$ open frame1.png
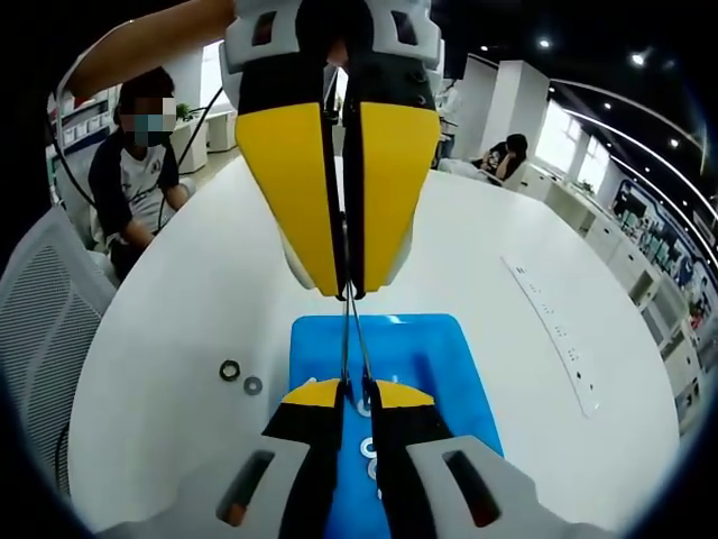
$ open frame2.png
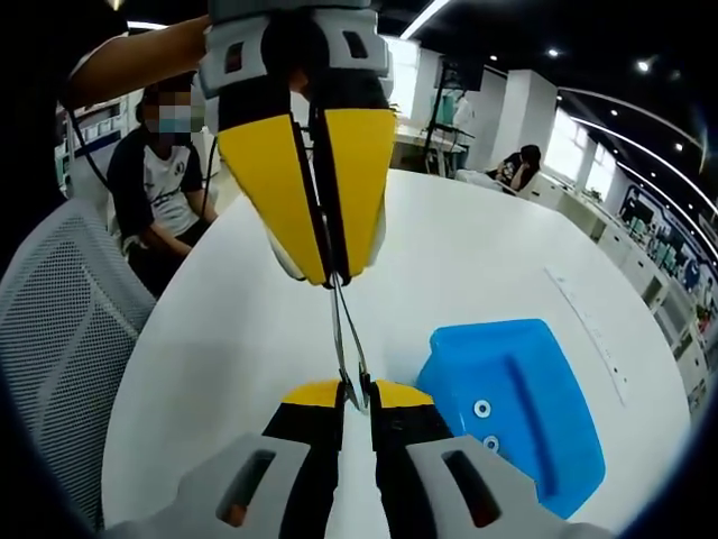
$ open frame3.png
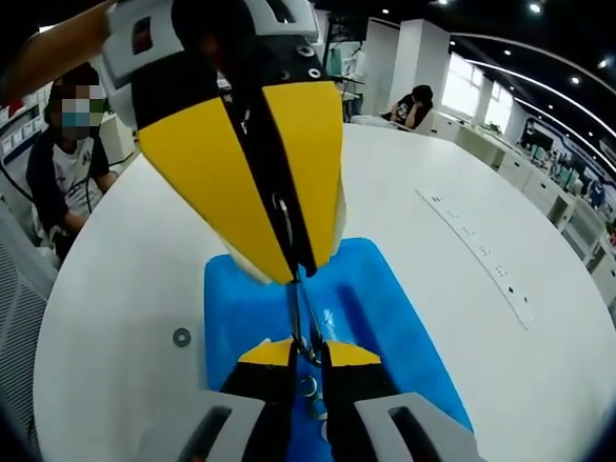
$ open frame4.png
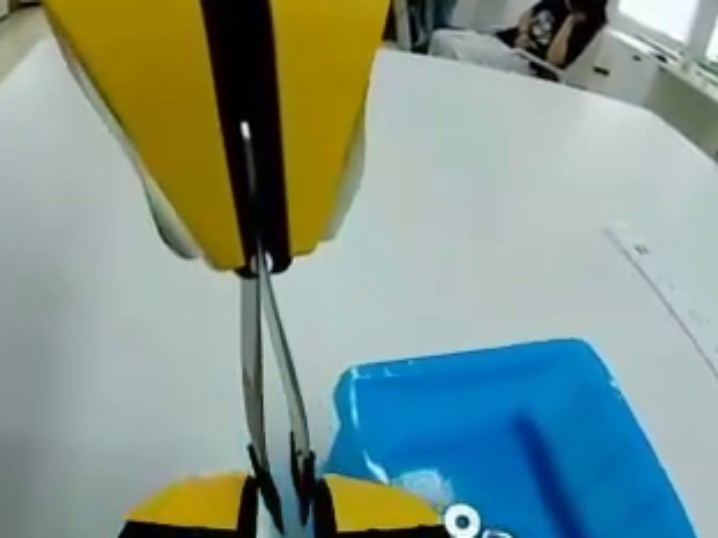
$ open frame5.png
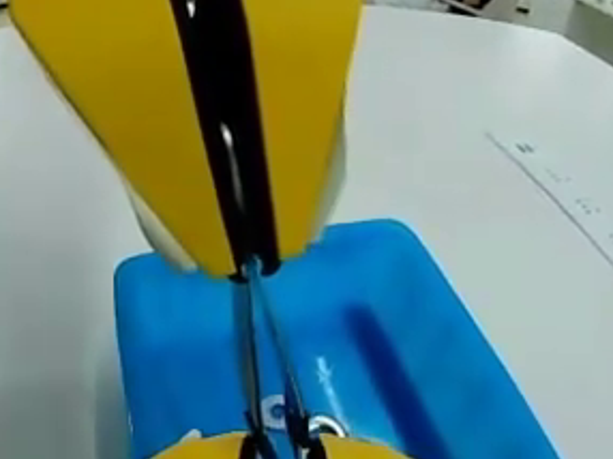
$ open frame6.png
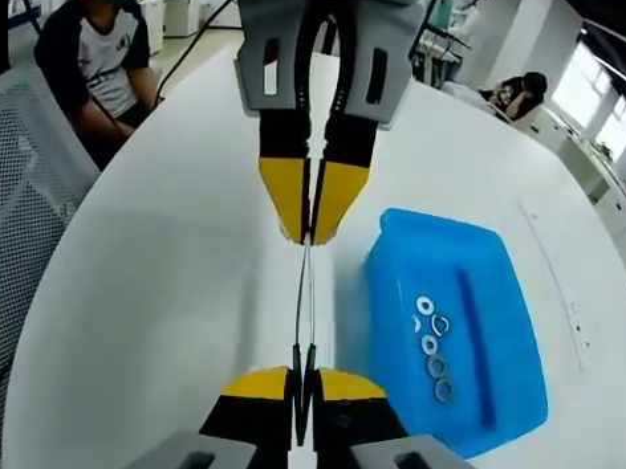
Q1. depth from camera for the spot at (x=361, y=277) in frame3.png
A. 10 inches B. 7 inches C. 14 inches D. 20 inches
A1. B. 7 inches

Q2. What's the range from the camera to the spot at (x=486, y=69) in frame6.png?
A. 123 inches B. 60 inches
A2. A. 123 inches

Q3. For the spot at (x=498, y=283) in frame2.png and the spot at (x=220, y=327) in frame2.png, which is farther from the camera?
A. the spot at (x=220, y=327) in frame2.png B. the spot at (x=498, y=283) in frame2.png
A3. B. the spot at (x=498, y=283) in frame2.png

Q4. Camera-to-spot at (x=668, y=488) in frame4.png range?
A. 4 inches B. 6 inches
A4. B. 6 inches

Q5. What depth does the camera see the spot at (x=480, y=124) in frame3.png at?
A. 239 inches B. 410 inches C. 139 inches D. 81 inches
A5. C. 139 inches

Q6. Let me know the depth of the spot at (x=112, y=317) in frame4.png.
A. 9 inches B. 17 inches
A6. A. 9 inches

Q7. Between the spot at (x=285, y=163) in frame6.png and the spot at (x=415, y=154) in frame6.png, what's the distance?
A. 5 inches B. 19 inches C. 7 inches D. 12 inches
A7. D. 12 inches

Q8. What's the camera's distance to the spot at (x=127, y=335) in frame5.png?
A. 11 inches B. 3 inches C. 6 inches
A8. C. 6 inches

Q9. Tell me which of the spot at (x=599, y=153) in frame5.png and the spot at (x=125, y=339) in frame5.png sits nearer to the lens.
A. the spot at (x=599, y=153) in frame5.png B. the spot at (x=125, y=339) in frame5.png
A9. B. the spot at (x=125, y=339) in frame5.png

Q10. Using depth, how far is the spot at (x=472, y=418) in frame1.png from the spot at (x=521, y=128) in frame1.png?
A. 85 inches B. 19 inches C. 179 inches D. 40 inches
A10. C. 179 inches

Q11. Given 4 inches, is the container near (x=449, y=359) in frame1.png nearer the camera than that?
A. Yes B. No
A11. B. No

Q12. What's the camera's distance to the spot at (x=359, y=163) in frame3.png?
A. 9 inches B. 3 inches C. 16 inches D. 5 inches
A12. C. 16 inches

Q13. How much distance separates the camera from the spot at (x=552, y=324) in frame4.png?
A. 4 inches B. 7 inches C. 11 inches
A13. C. 11 inches

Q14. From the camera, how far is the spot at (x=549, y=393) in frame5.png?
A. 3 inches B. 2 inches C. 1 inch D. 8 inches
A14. D. 8 inches

